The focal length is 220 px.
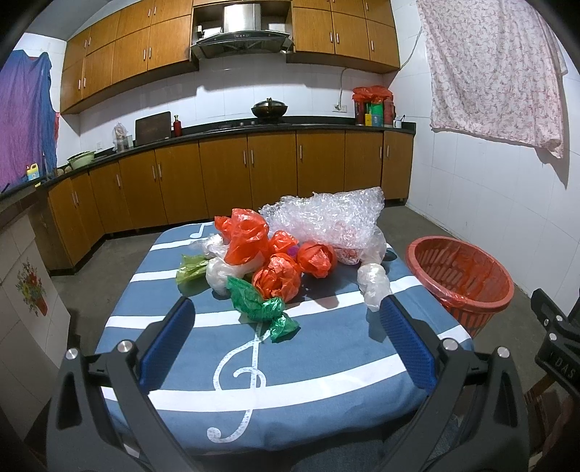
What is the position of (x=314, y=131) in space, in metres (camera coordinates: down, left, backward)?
(-0.827, -0.189, -1.596)

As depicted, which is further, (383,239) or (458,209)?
(458,209)

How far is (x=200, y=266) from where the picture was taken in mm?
353

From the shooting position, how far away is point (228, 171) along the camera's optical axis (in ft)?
5.300

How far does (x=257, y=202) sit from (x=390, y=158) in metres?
1.255

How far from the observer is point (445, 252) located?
482 millimetres

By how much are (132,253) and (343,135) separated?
191.9 centimetres

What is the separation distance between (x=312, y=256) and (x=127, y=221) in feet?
6.396

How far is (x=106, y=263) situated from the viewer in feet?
4.205

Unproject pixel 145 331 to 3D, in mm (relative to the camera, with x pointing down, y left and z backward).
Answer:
(38, 59, -72)

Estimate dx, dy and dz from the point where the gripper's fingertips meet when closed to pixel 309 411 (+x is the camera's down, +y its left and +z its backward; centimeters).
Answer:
(13.9, -1.9, -4.3)

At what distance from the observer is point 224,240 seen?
0.366 m

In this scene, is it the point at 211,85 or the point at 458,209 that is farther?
the point at 211,85

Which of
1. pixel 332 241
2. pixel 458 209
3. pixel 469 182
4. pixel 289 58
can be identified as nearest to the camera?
pixel 332 241

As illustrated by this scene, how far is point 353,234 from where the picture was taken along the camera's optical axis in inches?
13.45

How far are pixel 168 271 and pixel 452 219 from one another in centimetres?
191.3

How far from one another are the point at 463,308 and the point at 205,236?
22.56 inches

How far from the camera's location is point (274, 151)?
161.7 centimetres

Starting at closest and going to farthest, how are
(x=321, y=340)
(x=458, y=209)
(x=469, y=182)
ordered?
(x=321, y=340) < (x=469, y=182) < (x=458, y=209)

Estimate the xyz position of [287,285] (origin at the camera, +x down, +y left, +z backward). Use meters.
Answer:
(0.065, 0.003, -0.304)

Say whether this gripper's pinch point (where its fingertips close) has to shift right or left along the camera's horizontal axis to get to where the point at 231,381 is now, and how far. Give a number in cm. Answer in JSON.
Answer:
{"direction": "left", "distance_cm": 6.6}

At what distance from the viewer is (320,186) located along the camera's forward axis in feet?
5.965

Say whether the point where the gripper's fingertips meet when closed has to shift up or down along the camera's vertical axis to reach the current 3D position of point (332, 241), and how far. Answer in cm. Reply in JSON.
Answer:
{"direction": "up", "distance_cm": 2.9}

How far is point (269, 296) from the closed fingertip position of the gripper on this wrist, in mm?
184

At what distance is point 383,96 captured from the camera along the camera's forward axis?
70.93 inches

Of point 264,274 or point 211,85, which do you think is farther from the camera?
point 211,85

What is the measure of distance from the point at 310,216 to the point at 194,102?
6.885 ft
